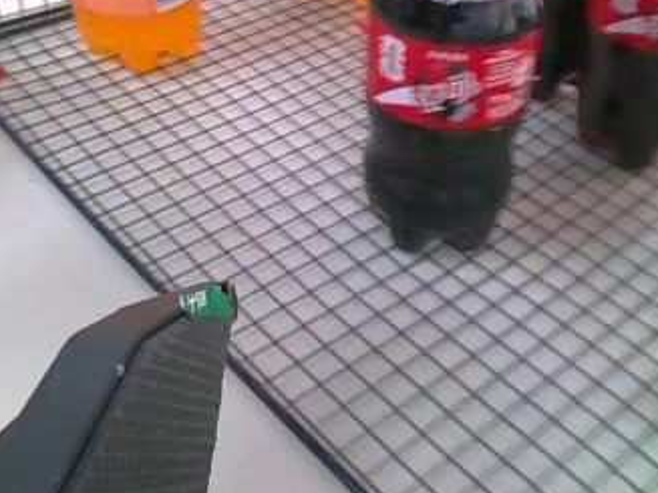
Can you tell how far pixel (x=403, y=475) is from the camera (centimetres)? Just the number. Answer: 25.5
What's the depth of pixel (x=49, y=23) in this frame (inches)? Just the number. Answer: 18.3
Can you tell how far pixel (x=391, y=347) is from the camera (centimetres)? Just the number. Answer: 29.5
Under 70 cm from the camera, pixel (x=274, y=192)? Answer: yes
